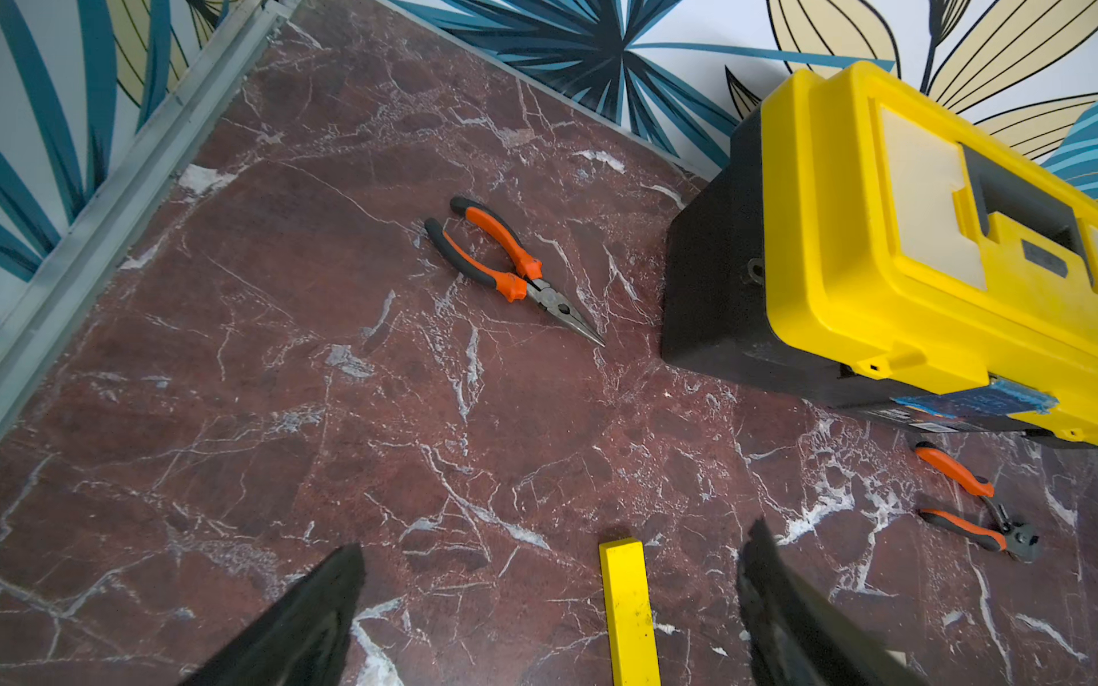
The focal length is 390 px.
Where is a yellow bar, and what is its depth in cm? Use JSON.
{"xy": [635, 663], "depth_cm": 26.4}
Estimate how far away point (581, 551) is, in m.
0.285
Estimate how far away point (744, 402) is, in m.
0.367
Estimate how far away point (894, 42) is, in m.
0.306
